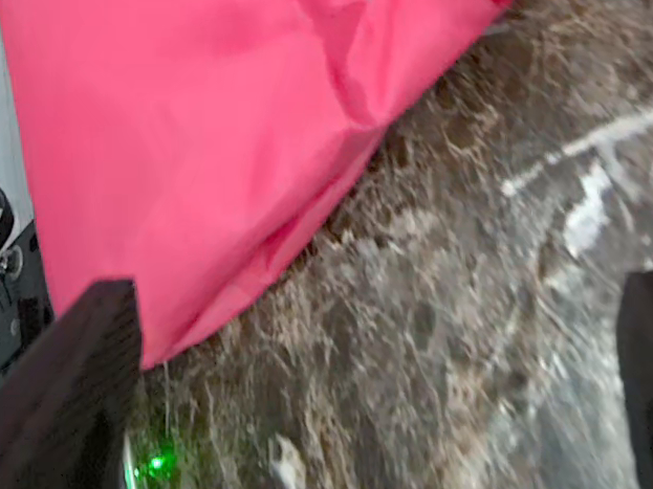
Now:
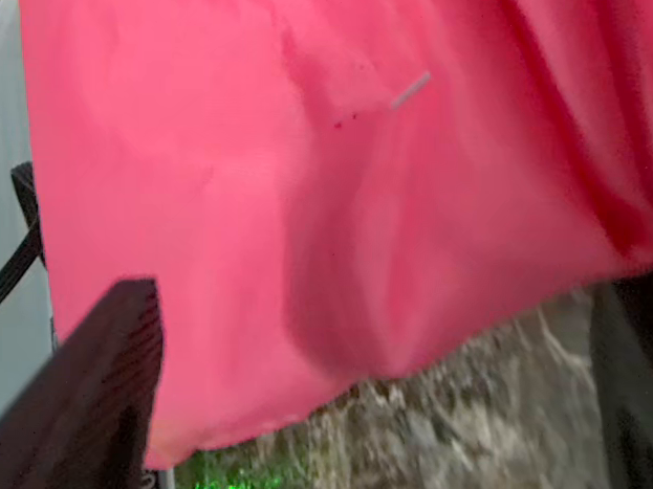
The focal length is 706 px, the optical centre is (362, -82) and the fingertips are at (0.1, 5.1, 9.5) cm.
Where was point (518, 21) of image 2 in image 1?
out of view
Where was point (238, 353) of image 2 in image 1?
[263, 165]
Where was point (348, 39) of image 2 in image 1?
out of view
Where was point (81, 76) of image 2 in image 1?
[70, 55]
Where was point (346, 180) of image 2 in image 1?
[342, 43]
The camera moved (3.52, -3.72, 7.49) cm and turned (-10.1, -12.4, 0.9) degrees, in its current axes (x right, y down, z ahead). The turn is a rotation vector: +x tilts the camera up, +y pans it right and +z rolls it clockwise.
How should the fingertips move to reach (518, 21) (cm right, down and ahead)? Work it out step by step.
In image 1: out of view, so can't triangulate
Estimated depth ≈ 7.7 cm
Right of the camera = (x - centre x) · depth / focal length = (518 - 362) · 7.7 / 706 = 1.7 cm
Down from the camera = (y - centre y) · depth / focal length = (21 - (-82)) · 7.7 / 706 = 1.1 cm
Offset = (right, down, depth) - fingertips = (1.7, 1.1, 7.7) - (0.1, 5.1, 9.5) = (1.6, -4.0, -1.8) cm
If I closed now, would that point be between the fingertips? no
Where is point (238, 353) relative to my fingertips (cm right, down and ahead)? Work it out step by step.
In image 1: (263, 165)
Lens distortion: small
Without the rotation = (263, 165) rotated by (10.1, 12.4, -0.9) degrees = (421, 31)
Shift in y = 31 - 353 = -322 px
Pixels from centre = 31 - (-82) = 113 px
Depth = (focal length · move down - pixels from centre · move ahead) / shift = (706 · (-3.72) - 113 · 7.49) / (-322) = (-2626.32 - 846.37) / (-322) = -3472.69 / (-322) = 10.8 cm
Right of the camera ≈ -1.9 cm
Down from the camera ≈ 6.2 cm
Offset = (right, down, depth) - fingertips = (-1.9, 6.2, 10.8) - (0.1, 5.1, 9.5) = (-2.0, 1.1, 1.3) cm
If I closed now, would that point be between the fingertips? maybe
